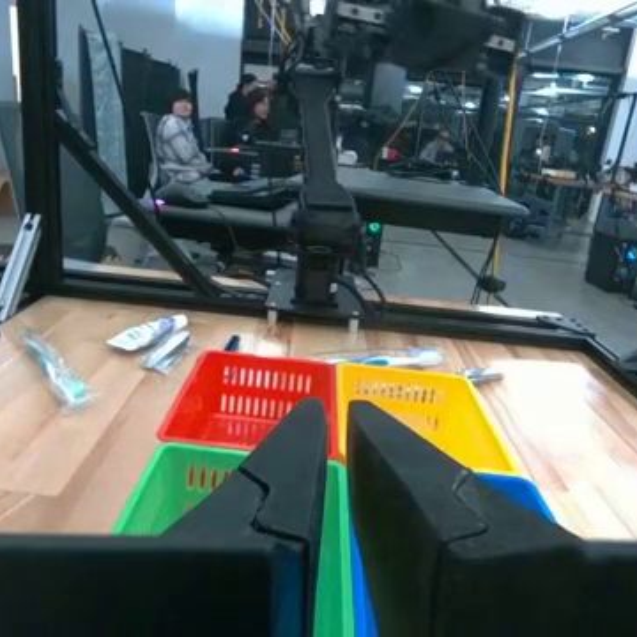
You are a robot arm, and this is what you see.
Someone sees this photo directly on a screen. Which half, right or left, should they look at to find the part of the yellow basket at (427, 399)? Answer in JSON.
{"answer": "right"}

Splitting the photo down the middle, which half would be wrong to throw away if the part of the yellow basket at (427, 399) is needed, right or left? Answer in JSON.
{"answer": "right"}

